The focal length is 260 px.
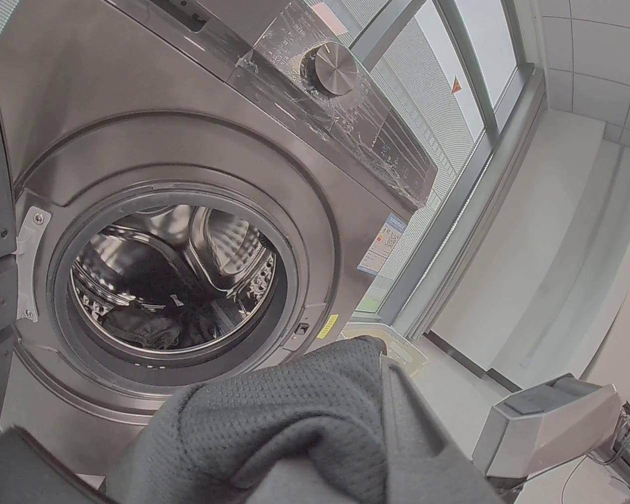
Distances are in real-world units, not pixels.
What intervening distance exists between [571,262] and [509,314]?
0.807m

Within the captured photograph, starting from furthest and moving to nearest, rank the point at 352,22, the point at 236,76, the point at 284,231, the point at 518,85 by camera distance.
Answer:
the point at 518,85 → the point at 352,22 → the point at 284,231 → the point at 236,76

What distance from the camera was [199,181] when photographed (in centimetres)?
25.4

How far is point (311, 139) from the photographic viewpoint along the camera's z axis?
0.903 feet

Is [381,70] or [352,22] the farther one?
[381,70]

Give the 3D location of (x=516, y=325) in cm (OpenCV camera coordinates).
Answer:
(180.1, 73.5, 189.6)

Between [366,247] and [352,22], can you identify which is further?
[352,22]

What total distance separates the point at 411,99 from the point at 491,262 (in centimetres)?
173.6

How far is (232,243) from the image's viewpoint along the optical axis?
24.85 inches

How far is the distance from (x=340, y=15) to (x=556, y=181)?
2457mm

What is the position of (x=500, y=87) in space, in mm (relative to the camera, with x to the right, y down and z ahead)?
(1608, -1466, 1639)

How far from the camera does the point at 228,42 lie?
0.183 meters

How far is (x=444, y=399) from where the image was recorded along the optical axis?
134.0 centimetres

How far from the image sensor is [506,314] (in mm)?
1953

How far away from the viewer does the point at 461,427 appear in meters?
1.107

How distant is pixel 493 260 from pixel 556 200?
889mm

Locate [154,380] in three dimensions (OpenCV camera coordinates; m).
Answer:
(-0.244, 0.193, 0.349)

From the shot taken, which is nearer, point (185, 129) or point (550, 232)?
point (185, 129)

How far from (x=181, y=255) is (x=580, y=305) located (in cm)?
290.8

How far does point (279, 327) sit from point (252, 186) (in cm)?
22.5

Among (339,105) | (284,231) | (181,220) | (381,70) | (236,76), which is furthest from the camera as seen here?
(381,70)

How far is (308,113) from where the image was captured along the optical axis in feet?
0.835

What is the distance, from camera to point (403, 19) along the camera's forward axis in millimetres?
827
